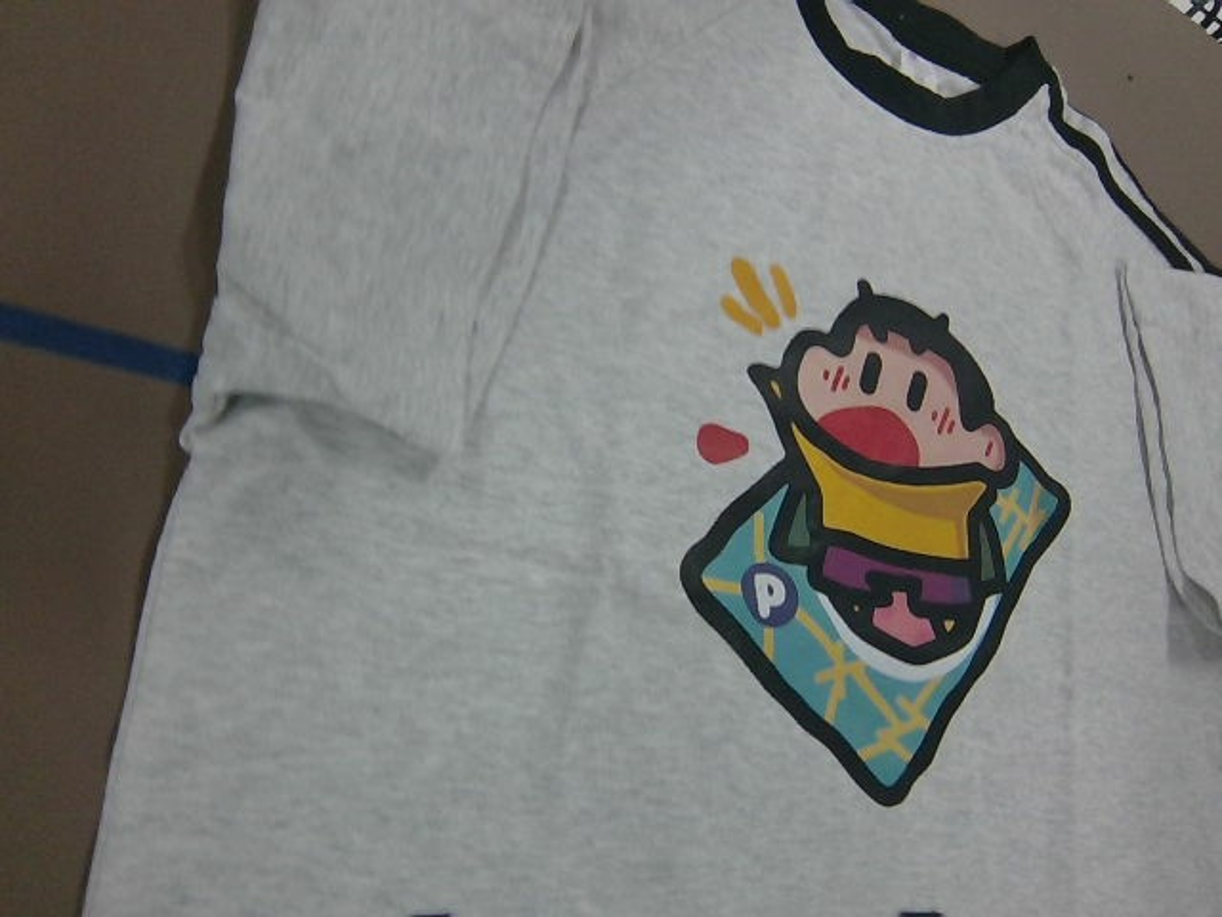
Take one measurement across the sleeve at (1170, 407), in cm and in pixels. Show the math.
True span ≈ 15.5 cm
Opposite edges: (1170, 270), (1170, 581)
Span in the image = 581 − 270 = 311 px
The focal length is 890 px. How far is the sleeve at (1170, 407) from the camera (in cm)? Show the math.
Depth = focal length × true span / span in the image = 890 × 15.5 / 311 = 44.4 cm
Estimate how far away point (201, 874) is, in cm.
23.4
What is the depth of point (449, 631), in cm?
27.1
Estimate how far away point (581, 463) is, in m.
0.30
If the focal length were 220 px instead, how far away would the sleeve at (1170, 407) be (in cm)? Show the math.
Depth = focal length × true span / span in the image = 220 × 15.5 / 311 = 11.0 cm
